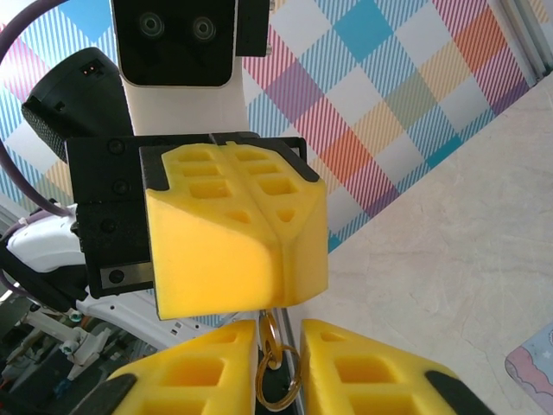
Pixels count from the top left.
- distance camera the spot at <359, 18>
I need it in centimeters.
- 64 centimetres
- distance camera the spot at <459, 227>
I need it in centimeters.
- 53 centimetres
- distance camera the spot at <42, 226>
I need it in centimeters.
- 35 centimetres
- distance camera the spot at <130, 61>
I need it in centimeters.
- 12 centimetres
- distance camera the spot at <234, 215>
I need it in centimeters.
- 8 centimetres
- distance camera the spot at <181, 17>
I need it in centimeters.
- 12 centimetres
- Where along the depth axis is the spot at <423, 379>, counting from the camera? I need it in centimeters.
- 6 centimetres
